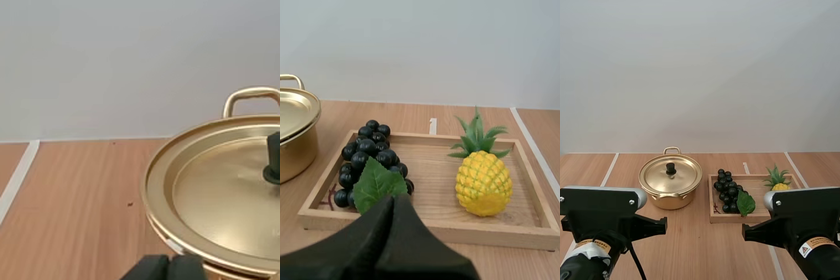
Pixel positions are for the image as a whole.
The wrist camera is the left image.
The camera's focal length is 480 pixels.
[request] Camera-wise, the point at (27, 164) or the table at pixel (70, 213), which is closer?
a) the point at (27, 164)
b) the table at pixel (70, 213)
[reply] b
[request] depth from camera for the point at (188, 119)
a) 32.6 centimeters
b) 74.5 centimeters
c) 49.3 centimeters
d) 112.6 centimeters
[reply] c
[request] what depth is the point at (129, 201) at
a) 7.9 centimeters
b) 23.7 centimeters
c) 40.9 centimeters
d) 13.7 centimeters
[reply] c
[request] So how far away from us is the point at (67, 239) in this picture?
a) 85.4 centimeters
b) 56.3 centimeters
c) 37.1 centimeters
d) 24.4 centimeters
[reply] c
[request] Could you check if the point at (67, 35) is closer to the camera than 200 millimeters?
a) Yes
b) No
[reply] b
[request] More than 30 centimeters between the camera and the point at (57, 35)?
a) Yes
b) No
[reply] a
